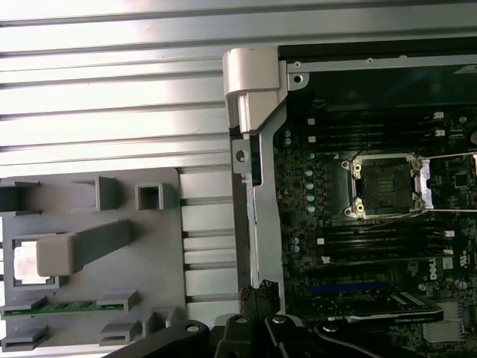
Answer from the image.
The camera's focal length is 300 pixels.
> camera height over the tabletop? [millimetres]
363 mm.
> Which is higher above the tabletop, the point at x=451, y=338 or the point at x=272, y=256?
The point at x=272, y=256.
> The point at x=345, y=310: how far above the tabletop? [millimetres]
76 mm.
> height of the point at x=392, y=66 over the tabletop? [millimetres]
166 mm.
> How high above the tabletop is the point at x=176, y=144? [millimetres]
0 mm.
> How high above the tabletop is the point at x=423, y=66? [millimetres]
166 mm.
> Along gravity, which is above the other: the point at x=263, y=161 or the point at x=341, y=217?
The point at x=263, y=161.
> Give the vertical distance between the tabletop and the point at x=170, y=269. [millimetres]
0 mm.
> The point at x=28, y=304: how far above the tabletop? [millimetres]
28 mm.
